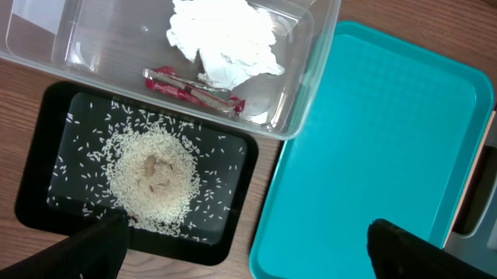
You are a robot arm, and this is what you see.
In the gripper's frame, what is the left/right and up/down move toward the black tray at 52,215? 10.6 in to the left, 6.8 in down
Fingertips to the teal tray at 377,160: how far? 14.2 in
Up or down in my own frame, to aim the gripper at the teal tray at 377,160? down
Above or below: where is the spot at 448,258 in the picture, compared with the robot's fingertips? below
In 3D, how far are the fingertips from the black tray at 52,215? 14.6 in
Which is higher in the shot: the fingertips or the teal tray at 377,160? the teal tray at 377,160
